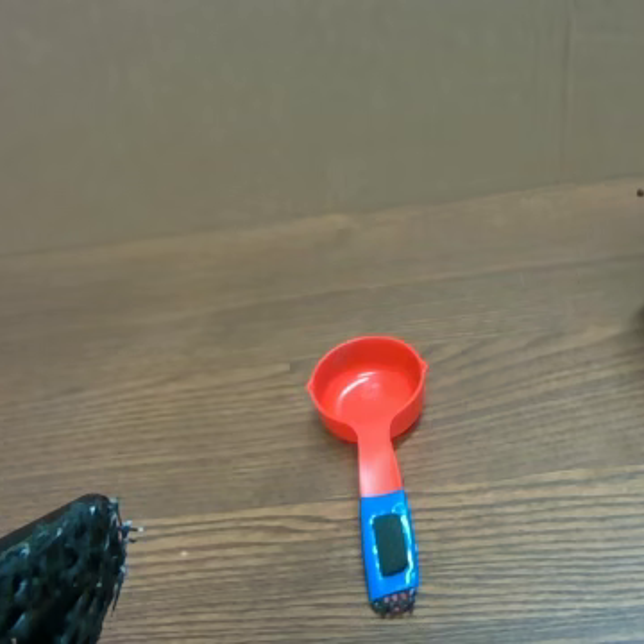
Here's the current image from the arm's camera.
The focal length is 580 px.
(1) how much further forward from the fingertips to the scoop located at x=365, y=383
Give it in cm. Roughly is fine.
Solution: 22 centimeters
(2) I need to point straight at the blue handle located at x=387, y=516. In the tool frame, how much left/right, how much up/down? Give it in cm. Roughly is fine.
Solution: 1 centimeter to the left and 12 centimeters down
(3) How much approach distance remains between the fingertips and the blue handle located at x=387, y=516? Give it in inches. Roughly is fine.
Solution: 5 inches
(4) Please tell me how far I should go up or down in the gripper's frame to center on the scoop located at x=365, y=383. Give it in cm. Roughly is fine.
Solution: 11 centimeters down
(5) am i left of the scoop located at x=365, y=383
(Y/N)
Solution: N
